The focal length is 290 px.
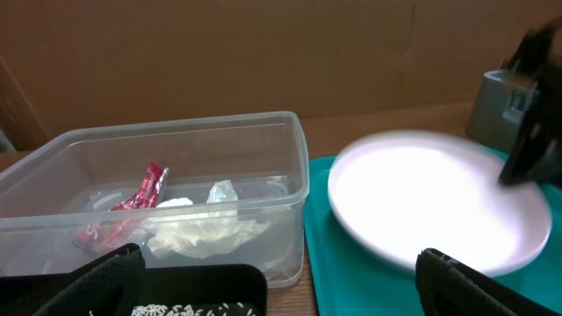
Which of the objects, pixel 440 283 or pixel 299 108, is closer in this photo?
pixel 440 283

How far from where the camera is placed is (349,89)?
0.600 metres

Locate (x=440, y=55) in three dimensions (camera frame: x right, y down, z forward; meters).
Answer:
(0.326, -0.212, 0.581)

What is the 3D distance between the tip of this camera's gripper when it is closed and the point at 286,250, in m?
0.170

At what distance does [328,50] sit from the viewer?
21.95 inches

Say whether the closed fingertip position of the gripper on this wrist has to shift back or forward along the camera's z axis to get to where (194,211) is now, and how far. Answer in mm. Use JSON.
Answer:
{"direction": "forward", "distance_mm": 130}

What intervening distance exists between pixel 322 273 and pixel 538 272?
0.654 feet

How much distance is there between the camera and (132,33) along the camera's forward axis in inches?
20.65

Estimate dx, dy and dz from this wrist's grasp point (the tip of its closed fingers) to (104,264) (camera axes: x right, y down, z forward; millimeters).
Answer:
(-46, -6, -20)

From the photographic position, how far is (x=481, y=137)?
1.585 ft

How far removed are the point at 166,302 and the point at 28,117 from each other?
0.606 metres

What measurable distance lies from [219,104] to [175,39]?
146mm

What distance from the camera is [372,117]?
59.7 centimetres

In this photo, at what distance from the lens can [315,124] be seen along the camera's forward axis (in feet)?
1.934

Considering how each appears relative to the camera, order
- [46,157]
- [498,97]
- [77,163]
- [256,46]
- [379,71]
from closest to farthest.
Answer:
[46,157]
[77,163]
[498,97]
[256,46]
[379,71]

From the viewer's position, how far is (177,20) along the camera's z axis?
0.516 metres

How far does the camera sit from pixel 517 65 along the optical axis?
11.48 inches

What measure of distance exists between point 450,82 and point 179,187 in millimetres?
586

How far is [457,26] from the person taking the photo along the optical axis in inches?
21.87

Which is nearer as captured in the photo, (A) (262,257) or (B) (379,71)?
(A) (262,257)

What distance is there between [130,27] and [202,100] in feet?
0.593

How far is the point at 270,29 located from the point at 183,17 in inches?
6.25

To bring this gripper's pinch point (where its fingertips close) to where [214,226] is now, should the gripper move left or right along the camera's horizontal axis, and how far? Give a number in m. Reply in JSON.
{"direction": "left", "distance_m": 0.055}

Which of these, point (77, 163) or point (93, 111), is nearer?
point (77, 163)

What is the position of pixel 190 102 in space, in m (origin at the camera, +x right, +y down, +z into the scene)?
(-0.190, -0.118, 0.596)

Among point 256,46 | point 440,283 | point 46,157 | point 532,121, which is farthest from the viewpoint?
point 256,46

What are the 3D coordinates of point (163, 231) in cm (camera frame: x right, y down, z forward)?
(-9.9, 6.1, 23.7)
